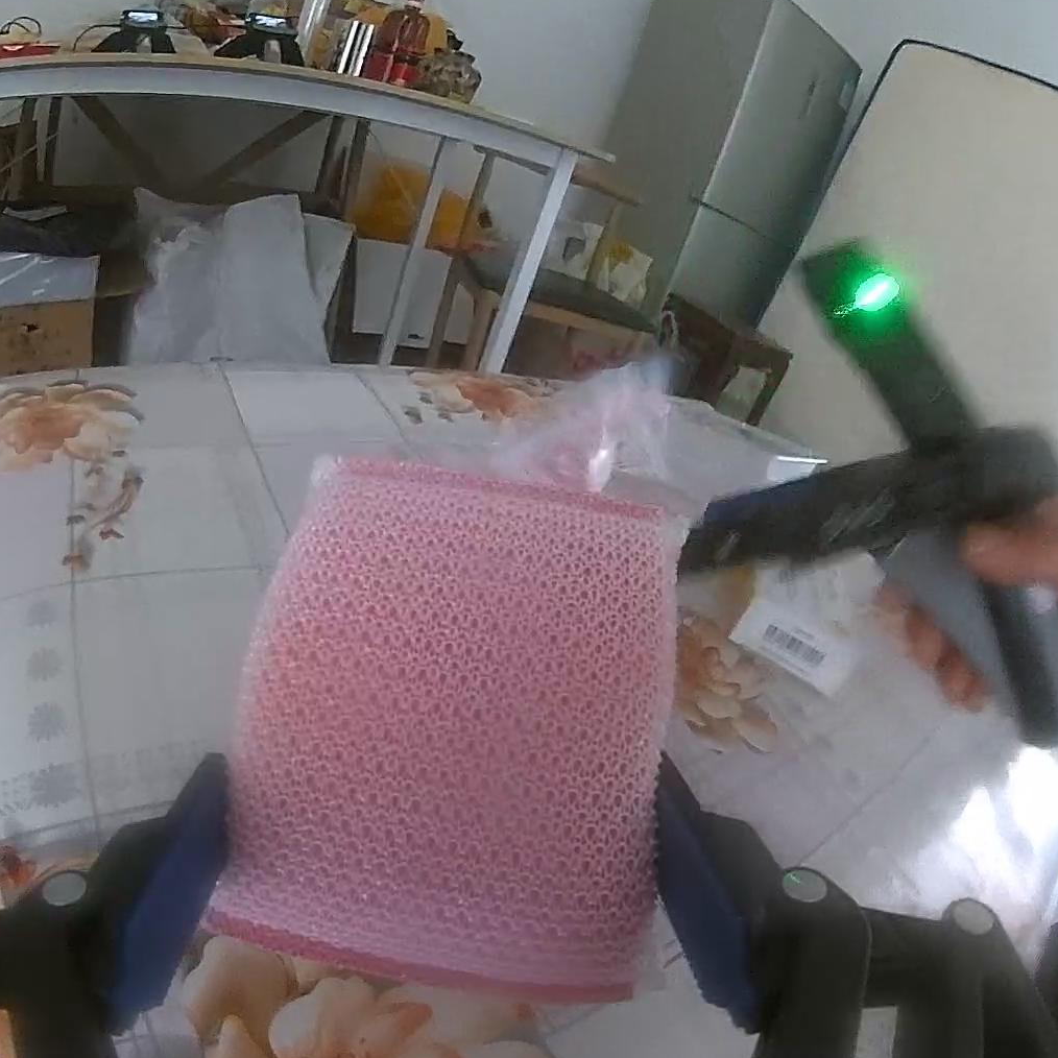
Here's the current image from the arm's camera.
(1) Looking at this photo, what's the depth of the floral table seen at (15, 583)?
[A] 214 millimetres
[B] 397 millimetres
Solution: A
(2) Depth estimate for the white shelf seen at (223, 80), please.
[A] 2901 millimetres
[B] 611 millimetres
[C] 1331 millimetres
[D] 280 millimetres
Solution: B
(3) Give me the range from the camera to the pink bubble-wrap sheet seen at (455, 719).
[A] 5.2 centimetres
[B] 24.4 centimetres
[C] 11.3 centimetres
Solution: C
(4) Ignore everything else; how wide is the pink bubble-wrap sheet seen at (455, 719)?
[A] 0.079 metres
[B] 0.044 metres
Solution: A
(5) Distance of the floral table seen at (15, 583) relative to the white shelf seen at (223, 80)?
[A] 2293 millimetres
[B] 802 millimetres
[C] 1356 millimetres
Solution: B
